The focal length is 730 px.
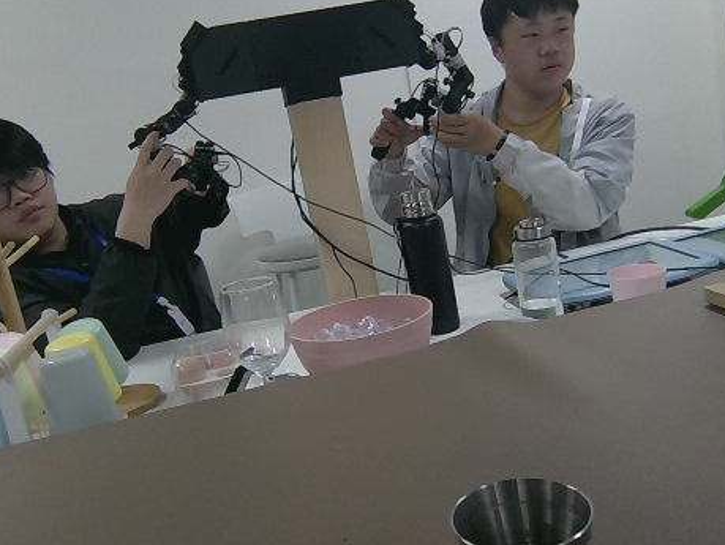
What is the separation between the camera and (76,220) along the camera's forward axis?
5.059 ft

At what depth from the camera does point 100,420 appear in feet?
2.645

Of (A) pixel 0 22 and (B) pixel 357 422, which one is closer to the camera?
(B) pixel 357 422

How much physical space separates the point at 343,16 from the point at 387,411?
2.833 feet

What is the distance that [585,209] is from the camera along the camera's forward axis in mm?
1476

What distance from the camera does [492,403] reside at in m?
0.616

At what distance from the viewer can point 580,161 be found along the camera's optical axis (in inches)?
59.32

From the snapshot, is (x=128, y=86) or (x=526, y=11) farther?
(x=128, y=86)

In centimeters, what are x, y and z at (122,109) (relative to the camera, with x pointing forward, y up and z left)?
(247.1, 54.6, 80.6)

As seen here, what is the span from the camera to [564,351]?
2.297ft

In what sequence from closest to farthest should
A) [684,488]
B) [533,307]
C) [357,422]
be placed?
[684,488] → [357,422] → [533,307]

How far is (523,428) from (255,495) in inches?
8.17

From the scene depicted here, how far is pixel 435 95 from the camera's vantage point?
142.3cm

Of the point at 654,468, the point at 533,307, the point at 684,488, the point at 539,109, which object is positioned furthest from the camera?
the point at 539,109

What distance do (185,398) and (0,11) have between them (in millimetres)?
1865

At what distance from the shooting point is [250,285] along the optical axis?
840mm

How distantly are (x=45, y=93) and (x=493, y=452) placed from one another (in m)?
2.308

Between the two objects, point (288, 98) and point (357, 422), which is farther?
point (288, 98)

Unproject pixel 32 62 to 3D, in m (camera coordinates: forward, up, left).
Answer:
(2.386, 0.682, 1.070)

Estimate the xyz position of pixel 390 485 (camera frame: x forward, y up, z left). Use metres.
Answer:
(0.515, -0.150, -0.020)

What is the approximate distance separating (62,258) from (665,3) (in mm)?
2473

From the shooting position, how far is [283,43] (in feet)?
4.192

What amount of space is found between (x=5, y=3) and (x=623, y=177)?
6.498 feet
